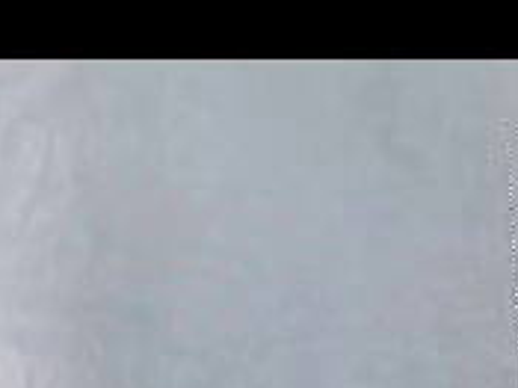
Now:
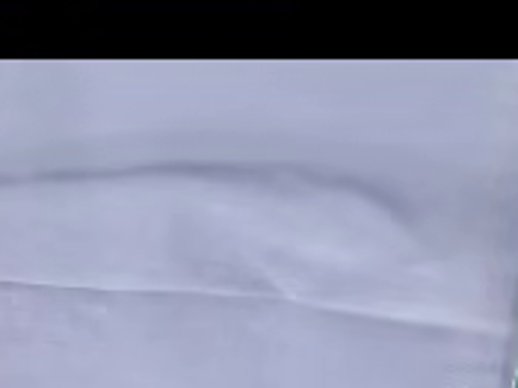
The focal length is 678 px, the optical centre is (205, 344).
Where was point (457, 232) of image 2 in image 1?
out of view
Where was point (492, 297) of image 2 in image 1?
out of view
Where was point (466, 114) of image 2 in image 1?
out of view
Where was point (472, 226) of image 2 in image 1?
out of view
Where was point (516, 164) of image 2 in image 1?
out of view
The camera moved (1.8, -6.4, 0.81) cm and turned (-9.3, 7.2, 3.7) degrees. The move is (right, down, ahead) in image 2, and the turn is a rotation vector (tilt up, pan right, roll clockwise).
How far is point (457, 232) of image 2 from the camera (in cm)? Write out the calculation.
Same point in image 1: out of view, so can't triangulate
Depth by eye: about 25.3 cm
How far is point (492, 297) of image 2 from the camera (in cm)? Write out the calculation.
Same point in image 1: out of view, so can't triangulate
Depth by eye: about 25.4 cm
